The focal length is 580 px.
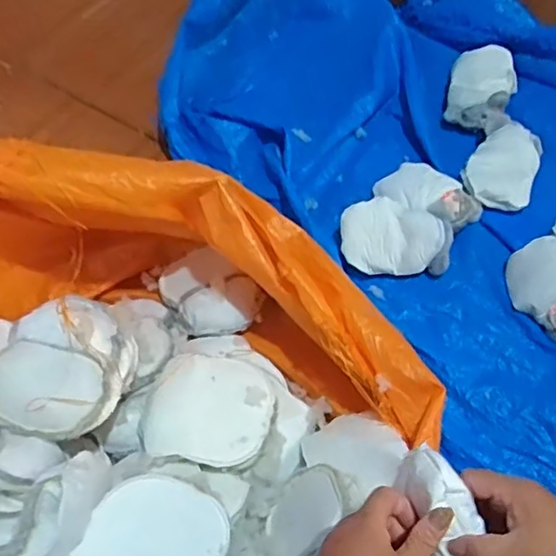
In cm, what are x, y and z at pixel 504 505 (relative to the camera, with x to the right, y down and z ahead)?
(16.8, 16.8, 39.4)

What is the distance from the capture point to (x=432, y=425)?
65.7 cm

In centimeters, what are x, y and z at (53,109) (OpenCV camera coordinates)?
(-42.9, -31.5, 130.6)

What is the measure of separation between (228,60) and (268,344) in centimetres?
65.6

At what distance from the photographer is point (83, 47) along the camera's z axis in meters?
1.424

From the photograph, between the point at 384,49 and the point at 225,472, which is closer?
the point at 225,472

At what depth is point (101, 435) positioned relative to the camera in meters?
0.818

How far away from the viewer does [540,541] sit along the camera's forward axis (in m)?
0.372

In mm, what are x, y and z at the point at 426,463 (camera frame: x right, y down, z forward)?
(114, 143, 421)

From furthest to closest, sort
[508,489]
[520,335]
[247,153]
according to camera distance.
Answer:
[247,153] > [520,335] > [508,489]

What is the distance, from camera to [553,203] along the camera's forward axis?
3.261 feet

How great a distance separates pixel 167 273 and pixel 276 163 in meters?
0.287

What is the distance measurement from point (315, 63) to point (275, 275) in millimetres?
616

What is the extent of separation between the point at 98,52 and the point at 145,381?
2.784ft

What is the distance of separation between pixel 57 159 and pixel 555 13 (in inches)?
40.68

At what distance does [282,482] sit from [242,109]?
0.750 meters

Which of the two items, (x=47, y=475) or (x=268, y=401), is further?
(x=268, y=401)

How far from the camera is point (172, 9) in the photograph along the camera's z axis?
4.642ft

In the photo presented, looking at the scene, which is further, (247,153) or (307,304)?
(247,153)

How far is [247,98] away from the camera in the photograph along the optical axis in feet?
4.006

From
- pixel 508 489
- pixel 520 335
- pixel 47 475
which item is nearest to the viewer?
pixel 508 489

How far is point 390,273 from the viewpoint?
0.947 meters

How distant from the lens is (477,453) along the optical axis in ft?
2.547
